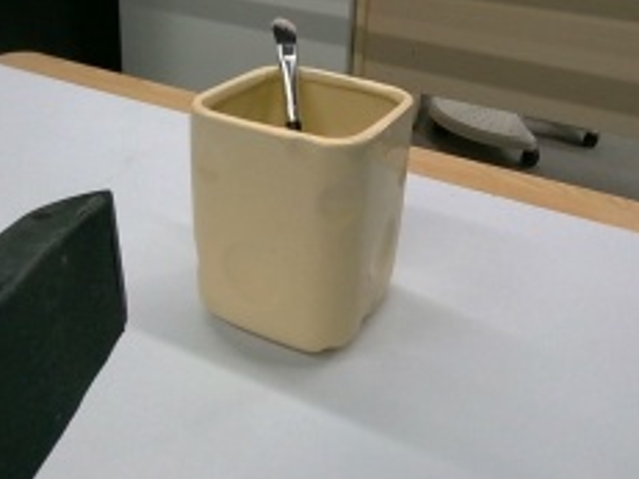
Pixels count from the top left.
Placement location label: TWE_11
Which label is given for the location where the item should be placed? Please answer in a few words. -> TWE_11
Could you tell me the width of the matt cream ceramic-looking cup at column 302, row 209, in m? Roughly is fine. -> 0.09
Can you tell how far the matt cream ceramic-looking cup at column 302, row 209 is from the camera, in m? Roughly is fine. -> 0.23
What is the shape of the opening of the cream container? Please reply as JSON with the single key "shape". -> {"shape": "rounded square"}
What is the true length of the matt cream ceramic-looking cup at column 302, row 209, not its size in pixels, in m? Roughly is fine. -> 0.13
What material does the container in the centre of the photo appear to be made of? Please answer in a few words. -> Glazed ceramic, apparently
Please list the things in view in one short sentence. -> A cream holder with a small brush in it stands on a white-covered table, with a dark gripper finger at the left and part of a chair base behind.
